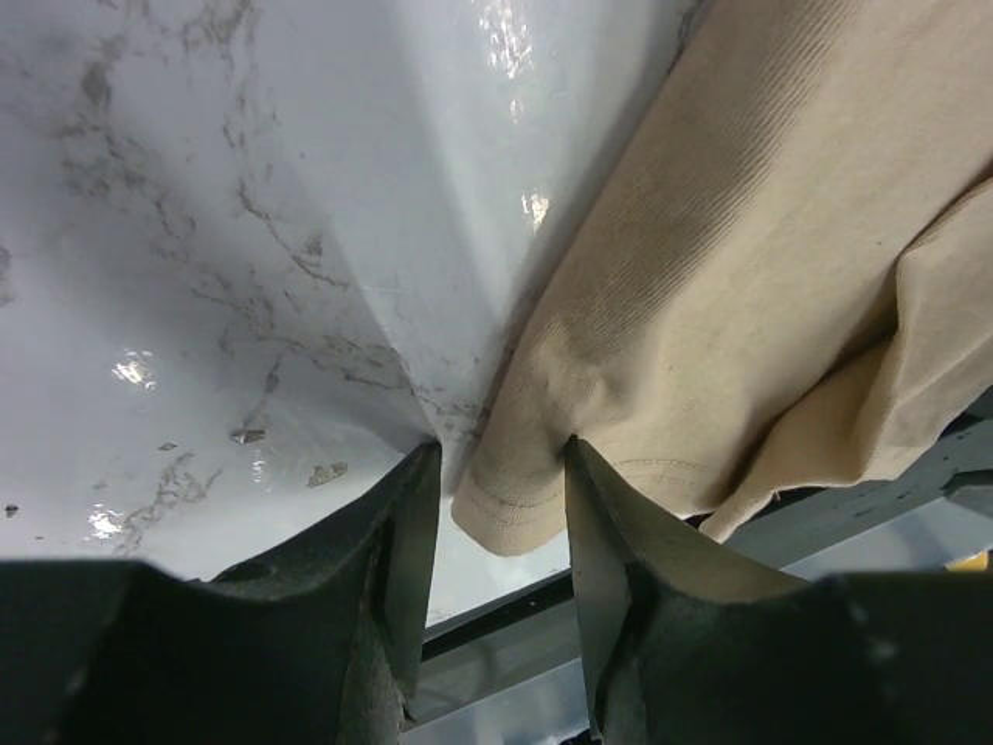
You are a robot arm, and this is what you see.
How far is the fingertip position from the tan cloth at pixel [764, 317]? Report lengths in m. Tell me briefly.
About 0.072 meters straight-line.

